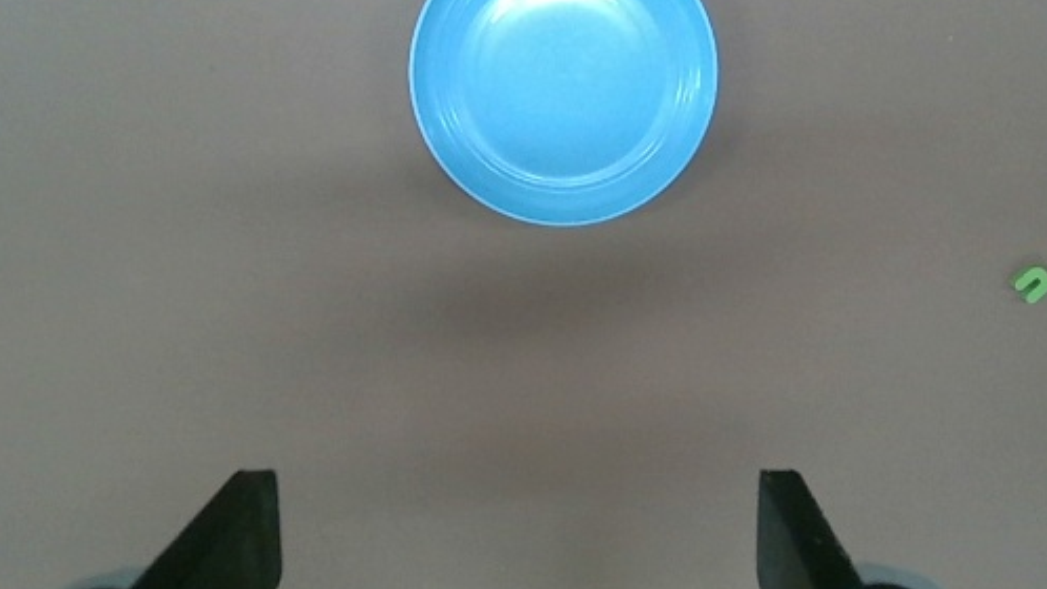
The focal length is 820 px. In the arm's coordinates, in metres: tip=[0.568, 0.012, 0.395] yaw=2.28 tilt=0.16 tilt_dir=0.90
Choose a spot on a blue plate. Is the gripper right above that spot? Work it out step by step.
Blue plate: pixel (566, 70)
Where the gripper would land: (538, 129)
Gap right in the picture ≈ 0.020 m
Gap up in the picture ≈ 0.040 m
Picture right, in the arm's axes = (cos(yaw), sin(yaw)) = (cos(2.28), sin(2.28)) = (-0.651, 0.759)
Picture up, in the arm's axes = (-sin(yaw), cos(yaw)) = (-0.759, -0.651)
Move = gap right × picture right + gap up × picture up = 0.020 × (-0.651, 0.759) + 0.040 × (-0.759, -0.651) = (-0.043, -0.011) m
New position = tip + move = (0.568, 0.012) + (-0.043, -0.011) = (0.525, 0.001) m
Length of the move = √((-0.043)² + (-0.011)²) = 0.044 m
Lined up (within 0.02 m)? 0.044 ≥ 0.02, so no
